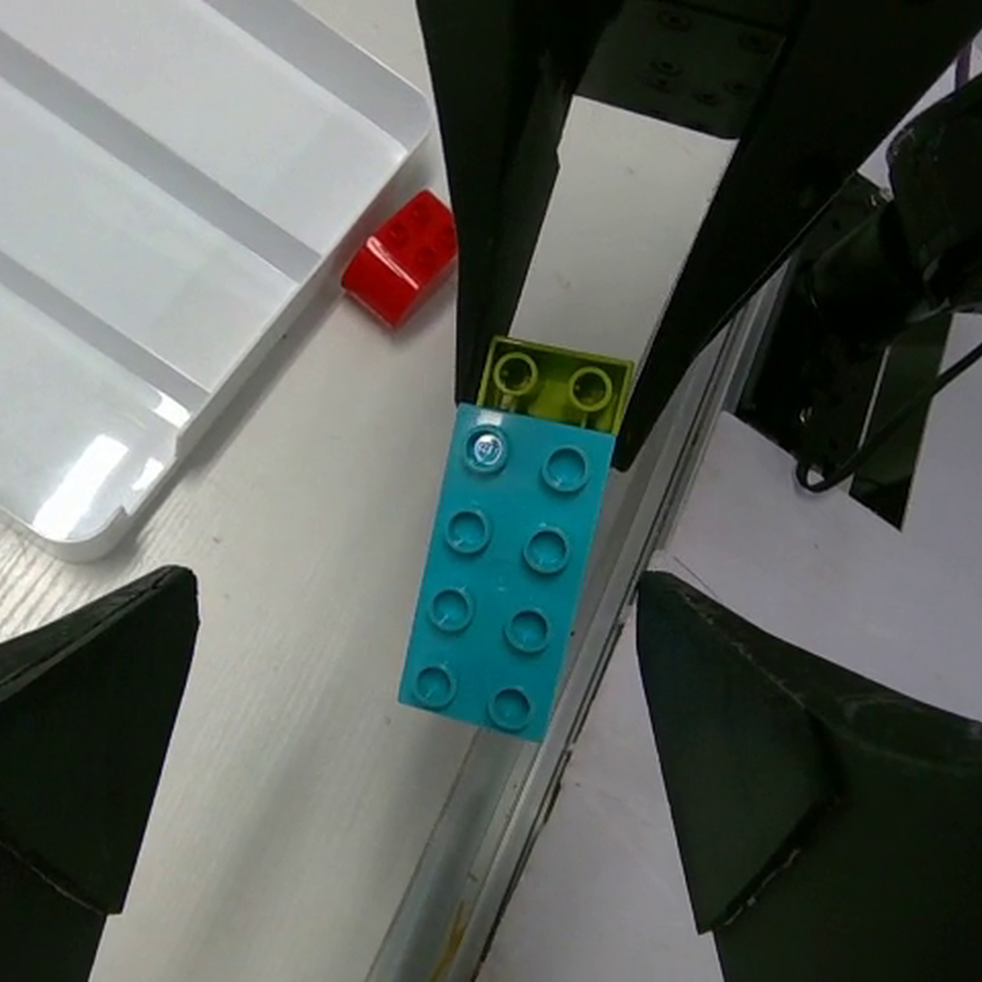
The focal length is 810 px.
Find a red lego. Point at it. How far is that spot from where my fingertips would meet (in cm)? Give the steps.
Where the fingertips would meet: pixel (411, 589), depth ≈ 14.9 cm
Red lego: pixel (397, 256), depth ≈ 34.9 cm
Ahead = object depth − fingertip depth = 34.9 − 14.9 = 20.0 cm
Right of the fingertips ≈ -1.3 cm
Down from the fingertips ≈ -12.2 cm
Distance = √(ahead² + right² + down²) = √(20.0² + (-1.3)² + (-12.2)²) = 23.5 cm
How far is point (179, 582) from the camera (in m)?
0.14
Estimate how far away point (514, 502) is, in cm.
15.9
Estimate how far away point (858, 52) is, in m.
0.11
